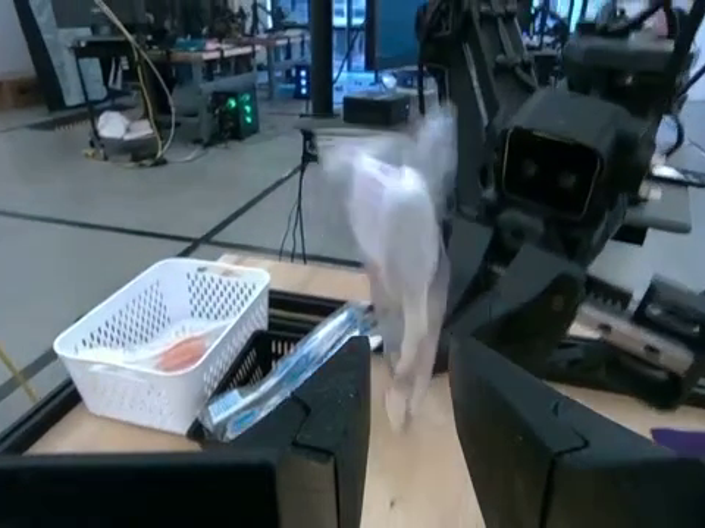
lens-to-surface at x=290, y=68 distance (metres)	5.31
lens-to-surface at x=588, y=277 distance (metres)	0.21
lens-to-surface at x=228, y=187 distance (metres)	3.60
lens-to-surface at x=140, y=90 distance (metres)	4.13
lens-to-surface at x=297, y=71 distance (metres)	5.38
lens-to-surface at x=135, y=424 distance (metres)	0.46
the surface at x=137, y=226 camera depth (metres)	2.96
